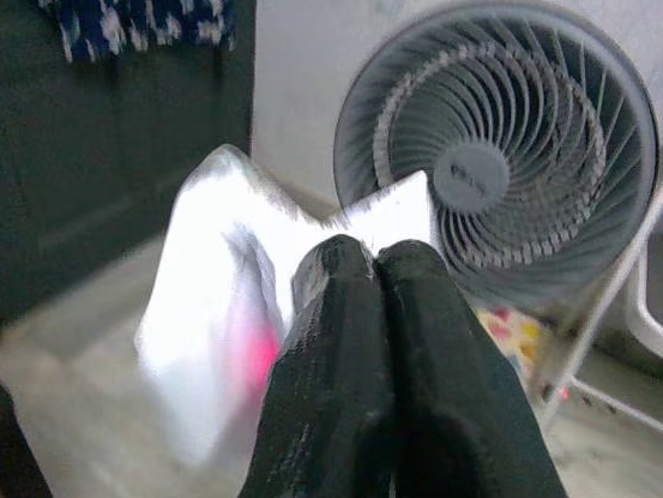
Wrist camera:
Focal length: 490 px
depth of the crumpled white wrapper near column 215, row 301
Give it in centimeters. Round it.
Looks like 11 cm.
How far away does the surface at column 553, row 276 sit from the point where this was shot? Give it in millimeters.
Depth: 417 mm.
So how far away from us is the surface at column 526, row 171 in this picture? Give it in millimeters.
It's 394 mm away.
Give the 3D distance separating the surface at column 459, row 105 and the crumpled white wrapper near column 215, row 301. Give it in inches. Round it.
Around 13 in, point to point.
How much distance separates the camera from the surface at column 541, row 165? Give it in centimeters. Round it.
Roughly 39 cm.
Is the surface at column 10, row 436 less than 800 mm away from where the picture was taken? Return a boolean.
True
